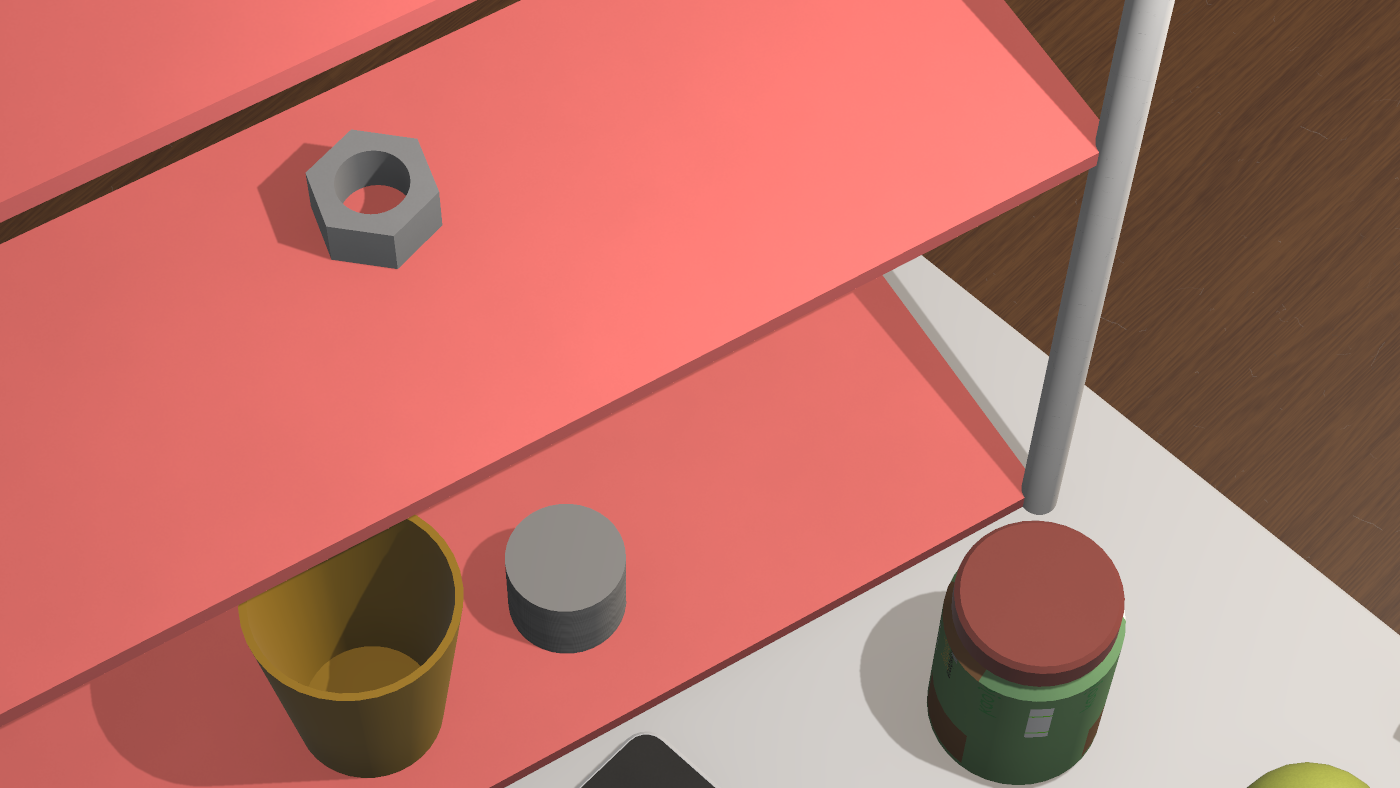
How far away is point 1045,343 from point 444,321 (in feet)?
3.436

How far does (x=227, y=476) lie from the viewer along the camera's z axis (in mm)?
1030

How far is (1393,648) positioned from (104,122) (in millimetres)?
666

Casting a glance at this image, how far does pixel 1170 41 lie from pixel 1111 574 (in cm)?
105.2

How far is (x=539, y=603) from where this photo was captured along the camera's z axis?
1242mm

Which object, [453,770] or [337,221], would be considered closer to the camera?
[337,221]

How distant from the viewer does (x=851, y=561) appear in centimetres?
129.5

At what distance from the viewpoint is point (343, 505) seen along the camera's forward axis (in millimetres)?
1025

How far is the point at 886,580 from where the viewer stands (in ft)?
4.263

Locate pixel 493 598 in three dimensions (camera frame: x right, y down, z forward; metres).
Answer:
(-0.081, 0.081, 1.284)

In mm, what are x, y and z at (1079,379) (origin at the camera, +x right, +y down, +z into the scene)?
(142, -5, 1223)

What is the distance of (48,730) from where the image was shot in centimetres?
125.3

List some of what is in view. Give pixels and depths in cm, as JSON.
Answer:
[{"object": "cylinder", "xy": [566, 578], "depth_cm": 124.8}, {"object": "cup", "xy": [363, 647], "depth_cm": 126.8}]

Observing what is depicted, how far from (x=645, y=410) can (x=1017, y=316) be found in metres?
0.779

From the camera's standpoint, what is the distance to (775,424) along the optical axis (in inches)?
52.19

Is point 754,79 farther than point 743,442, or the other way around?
point 743,442

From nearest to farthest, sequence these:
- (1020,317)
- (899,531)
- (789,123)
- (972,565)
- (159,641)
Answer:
(159,641) → (789,123) → (972,565) → (899,531) → (1020,317)

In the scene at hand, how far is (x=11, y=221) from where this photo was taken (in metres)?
2.096
